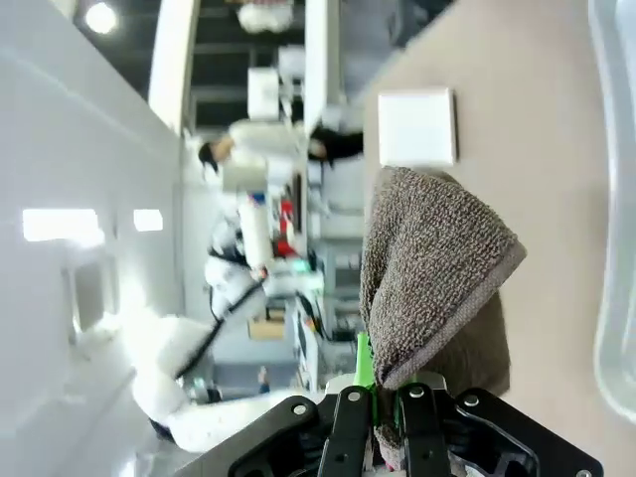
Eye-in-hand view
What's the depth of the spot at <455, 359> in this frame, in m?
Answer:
0.13 meters, roughly.
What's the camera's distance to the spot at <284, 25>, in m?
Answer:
The camera is 4.78 meters from the spot at <284, 25>.
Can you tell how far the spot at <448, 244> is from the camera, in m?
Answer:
About 0.11 meters from the camera.
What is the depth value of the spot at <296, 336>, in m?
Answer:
Around 3.12 meters.
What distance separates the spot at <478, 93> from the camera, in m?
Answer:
The spot at <478, 93> sits about 0.41 meters away.
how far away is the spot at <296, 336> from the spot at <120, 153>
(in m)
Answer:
Estimated: 2.57 meters.
